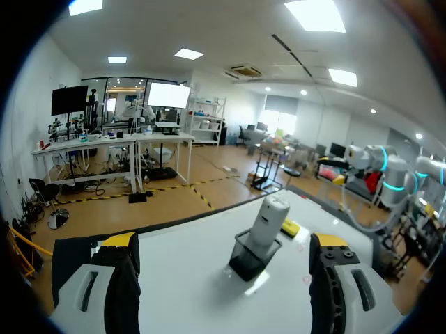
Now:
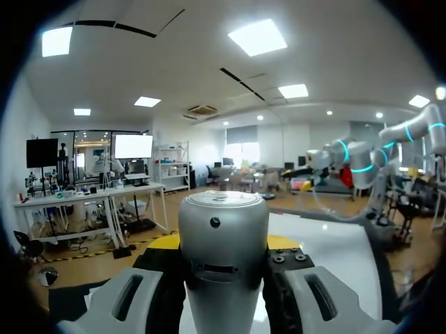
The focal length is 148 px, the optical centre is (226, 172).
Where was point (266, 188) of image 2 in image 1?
[293, 164]
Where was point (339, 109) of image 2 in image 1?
[383, 111]
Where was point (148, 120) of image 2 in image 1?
[188, 71]
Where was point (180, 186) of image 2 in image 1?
[209, 141]
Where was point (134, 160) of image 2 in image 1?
[167, 109]
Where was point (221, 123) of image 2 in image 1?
[262, 87]
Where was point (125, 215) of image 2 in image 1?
[149, 161]
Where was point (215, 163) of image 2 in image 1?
[249, 125]
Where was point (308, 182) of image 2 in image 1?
[342, 177]
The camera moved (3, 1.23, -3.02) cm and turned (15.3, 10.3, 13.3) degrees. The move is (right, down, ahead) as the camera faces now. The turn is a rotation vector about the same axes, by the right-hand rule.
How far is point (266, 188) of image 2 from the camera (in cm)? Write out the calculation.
In image 1: (293, 164)
Lens distortion: too large to triangulate
Depth ≈ 388.3 cm
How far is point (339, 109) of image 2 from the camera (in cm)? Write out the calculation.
In image 1: (383, 111)
Lens distortion: too large to triangulate
Depth ≈ 294.9 cm
